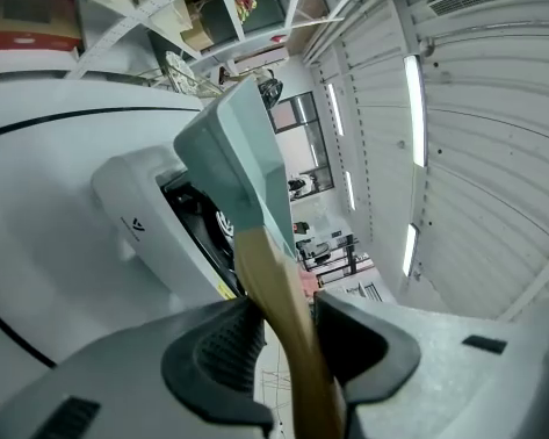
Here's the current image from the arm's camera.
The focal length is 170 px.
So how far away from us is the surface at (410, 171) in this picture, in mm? 2276
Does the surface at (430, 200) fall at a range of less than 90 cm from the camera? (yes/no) no
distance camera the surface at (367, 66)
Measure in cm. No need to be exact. 212
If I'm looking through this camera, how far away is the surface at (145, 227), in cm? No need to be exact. 16
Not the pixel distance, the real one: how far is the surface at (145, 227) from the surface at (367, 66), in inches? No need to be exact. 144
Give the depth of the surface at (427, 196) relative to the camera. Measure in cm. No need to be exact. 204
